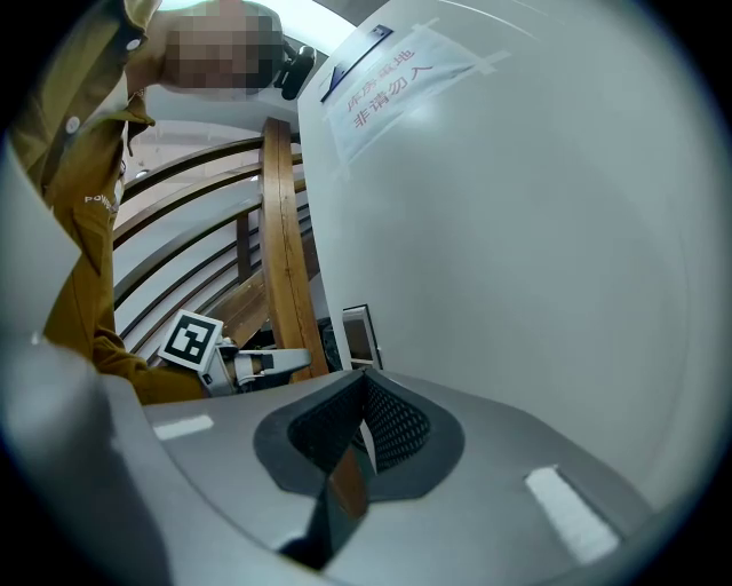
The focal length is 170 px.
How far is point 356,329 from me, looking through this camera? In camera coordinates, point 356,329 has a depth of 321 mm.
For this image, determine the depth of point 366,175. Measured from the camera, point 366,175 is 278 mm away.
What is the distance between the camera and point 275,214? The z-distance from the camera to point 275,214 is 663 mm.
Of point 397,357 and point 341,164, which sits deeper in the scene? In terms of distance to the camera, between point 397,357 and point 341,164 the larger belongs to point 341,164.
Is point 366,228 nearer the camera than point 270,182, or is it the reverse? Between point 366,228 and point 270,182, the lens is nearest to point 366,228.
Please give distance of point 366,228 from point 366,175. Measured in 3D, the distance from point 366,228 to point 366,175 is 99 mm.
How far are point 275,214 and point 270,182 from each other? The straight-line distance between point 275,214 and point 270,182 is 187 mm.
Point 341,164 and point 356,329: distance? As the crow flies, point 341,164 to point 356,329 is 346 mm.
